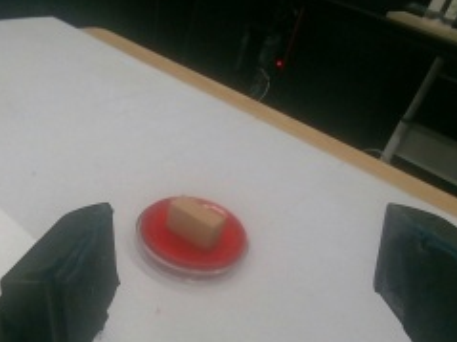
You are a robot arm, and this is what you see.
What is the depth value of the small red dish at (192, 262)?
10.5 in

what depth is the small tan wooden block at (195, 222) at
10.6 in

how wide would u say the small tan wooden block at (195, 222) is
1.0 in

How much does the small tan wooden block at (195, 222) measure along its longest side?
1.5 in

